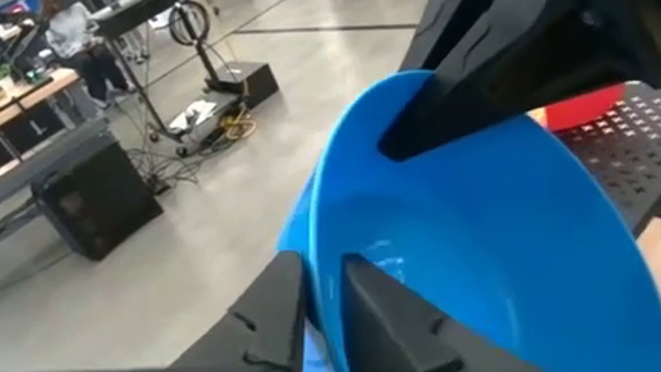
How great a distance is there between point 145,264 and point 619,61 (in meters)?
2.442

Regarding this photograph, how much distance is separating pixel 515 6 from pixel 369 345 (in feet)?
0.332

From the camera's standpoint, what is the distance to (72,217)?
2.371 m

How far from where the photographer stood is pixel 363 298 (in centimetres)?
8.4

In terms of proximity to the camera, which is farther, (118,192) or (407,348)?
(118,192)

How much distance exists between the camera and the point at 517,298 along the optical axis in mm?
185

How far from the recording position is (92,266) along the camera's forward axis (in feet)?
8.200

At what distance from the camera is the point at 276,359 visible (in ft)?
0.202

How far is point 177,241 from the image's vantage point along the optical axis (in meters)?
2.407

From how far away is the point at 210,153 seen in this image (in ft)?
10.152

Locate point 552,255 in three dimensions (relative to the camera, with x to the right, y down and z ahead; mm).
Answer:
(77, 24, 181)

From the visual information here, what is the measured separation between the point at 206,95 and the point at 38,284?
1646 millimetres

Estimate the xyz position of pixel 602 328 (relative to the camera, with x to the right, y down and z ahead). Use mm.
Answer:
(86, 46, 166)

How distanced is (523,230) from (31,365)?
2.409 m

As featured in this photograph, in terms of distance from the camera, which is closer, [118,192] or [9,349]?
[9,349]

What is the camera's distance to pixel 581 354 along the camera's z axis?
16.7cm

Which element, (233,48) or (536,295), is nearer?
(536,295)
